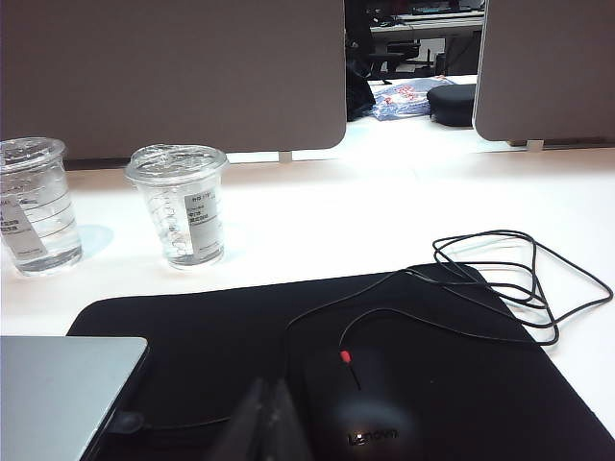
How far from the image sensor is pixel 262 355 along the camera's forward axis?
31.9cm

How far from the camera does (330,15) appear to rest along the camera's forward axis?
612 mm

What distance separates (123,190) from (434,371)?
52.3 cm

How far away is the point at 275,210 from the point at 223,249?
0.122 metres

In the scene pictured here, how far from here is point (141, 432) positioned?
0.849 ft

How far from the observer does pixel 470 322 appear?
1.129ft

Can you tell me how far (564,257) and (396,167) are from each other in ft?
0.988

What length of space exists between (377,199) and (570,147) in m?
0.381

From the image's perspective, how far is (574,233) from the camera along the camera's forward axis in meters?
0.469

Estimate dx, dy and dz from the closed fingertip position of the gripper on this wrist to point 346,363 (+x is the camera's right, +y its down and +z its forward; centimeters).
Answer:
(3.0, 4.8, 18.1)

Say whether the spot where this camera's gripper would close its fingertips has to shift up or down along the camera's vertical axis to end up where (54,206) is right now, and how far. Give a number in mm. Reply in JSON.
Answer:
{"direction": "up", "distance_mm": 60}

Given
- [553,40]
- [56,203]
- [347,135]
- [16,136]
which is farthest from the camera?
[347,135]

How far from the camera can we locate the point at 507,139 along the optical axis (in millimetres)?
708

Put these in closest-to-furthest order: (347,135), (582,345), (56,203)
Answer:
1. (582,345)
2. (56,203)
3. (347,135)

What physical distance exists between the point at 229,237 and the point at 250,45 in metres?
0.303

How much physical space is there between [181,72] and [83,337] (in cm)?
45.4

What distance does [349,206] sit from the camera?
55.9 cm

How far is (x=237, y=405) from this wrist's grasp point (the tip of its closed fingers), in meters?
0.194

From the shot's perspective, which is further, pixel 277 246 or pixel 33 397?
pixel 277 246

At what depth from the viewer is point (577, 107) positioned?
0.679 m

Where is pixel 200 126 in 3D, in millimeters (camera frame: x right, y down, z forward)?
(-178, -163, 692)

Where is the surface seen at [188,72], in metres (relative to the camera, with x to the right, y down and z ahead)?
(-0.184, -0.232, 0.649)

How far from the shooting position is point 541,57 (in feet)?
2.104

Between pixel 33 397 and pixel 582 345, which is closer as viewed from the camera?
pixel 33 397

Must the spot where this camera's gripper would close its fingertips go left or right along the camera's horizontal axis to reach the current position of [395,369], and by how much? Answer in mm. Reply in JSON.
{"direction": "right", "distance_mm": 66}

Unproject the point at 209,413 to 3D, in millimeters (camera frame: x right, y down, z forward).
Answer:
(-64, 115, 275)
